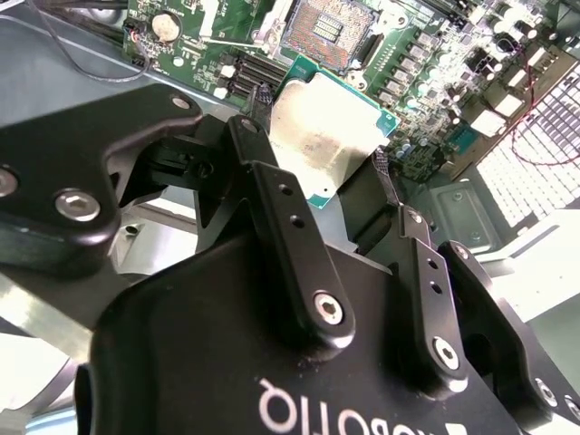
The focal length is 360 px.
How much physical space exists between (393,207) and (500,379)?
0.206 ft

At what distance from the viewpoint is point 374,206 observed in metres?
0.140

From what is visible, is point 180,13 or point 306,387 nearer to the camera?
point 306,387

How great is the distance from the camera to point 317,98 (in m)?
0.142

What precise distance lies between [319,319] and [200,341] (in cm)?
2.1

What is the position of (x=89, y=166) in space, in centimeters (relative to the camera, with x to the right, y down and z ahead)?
(-4.0, -1.0, 7.1)

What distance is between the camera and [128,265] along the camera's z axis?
38.5cm

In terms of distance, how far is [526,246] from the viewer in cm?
23.8

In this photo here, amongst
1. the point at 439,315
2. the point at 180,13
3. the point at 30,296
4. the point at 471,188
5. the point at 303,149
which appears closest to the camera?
the point at 30,296

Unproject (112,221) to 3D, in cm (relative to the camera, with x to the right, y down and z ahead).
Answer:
(-3.2, 0.1, 6.5)

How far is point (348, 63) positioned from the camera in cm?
28.7

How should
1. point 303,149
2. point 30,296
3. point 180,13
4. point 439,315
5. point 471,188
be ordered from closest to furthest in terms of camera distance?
point 30,296
point 439,315
point 303,149
point 180,13
point 471,188

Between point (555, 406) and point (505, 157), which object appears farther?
point (505, 157)

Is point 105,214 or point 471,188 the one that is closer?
point 105,214

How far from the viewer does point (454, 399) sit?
76mm

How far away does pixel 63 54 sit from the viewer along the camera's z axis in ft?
0.871

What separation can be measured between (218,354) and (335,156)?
4.27 inches

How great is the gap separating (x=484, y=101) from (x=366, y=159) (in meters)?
0.206

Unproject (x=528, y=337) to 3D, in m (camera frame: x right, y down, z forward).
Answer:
(0.071, 0.036, 0.104)

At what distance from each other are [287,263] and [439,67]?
28.1cm

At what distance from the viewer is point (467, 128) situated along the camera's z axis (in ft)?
1.053

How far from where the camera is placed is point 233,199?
102mm

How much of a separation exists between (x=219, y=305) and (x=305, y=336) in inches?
0.67
